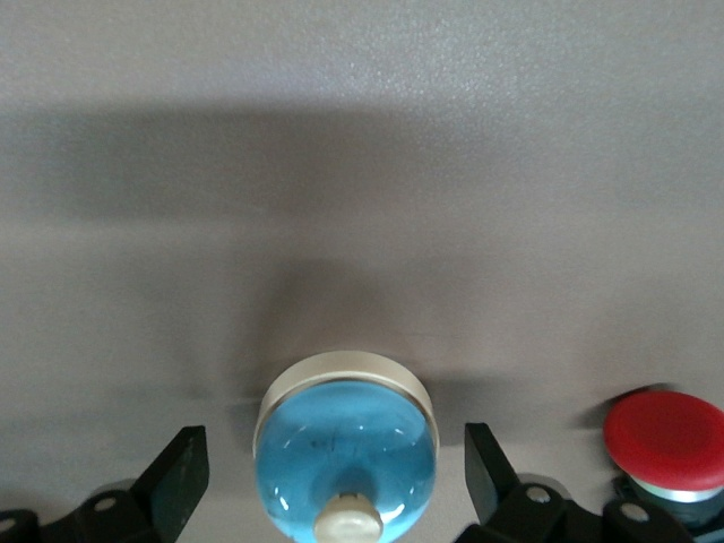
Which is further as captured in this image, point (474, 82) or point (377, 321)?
point (377, 321)

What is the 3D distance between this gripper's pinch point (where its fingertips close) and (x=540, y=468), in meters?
0.080

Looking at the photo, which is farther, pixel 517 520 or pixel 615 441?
pixel 615 441

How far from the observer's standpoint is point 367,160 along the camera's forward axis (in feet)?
0.415

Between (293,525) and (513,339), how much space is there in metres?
0.090

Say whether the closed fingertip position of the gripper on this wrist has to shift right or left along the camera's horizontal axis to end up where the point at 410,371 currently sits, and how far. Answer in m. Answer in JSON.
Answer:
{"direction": "right", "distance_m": 0.026}

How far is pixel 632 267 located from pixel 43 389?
0.201 m

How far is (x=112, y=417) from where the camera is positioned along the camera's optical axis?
0.152 m

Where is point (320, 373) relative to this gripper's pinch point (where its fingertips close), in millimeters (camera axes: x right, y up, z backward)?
(-3, 28, 24)

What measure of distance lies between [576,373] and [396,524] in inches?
3.16

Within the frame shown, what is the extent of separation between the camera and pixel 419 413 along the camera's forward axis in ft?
0.449

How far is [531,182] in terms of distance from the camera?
13.1 cm

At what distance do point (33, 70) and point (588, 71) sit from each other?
0.150 metres

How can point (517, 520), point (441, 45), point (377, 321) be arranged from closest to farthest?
1. point (517, 520)
2. point (441, 45)
3. point (377, 321)

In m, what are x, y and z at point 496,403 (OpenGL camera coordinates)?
(0.047, -0.047, -0.157)

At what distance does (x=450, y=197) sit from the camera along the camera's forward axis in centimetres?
13.1

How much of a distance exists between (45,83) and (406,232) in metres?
0.107

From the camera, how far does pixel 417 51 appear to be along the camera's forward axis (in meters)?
0.118

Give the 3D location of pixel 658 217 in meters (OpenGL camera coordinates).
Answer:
(0.092, 0.017, -0.136)

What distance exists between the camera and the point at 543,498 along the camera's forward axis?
0.102m

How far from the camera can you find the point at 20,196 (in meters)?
0.125

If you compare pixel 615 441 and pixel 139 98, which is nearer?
pixel 139 98

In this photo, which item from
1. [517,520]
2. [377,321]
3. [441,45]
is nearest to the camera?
[517,520]

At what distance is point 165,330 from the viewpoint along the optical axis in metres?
0.142

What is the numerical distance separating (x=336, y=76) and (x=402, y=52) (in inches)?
0.74

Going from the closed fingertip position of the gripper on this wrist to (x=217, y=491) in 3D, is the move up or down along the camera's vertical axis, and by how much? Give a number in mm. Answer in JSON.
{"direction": "down", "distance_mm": 23}

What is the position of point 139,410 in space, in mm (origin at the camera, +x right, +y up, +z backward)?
(-78, -48, -151)
